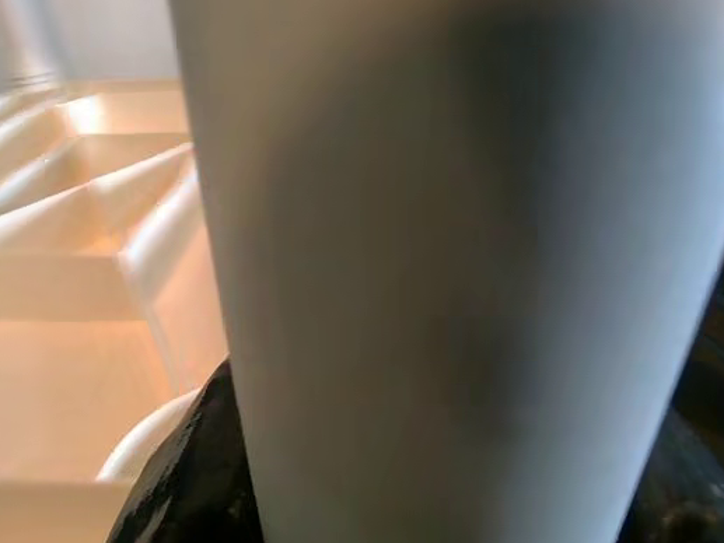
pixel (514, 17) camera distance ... 4.2 cm.
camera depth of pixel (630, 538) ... 5.7 cm.
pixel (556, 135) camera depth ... 4.5 cm.
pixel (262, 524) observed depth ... 6.1 cm.
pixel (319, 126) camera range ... 4.7 cm.
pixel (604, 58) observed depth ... 4.3 cm.
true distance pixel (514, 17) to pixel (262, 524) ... 5.5 cm.
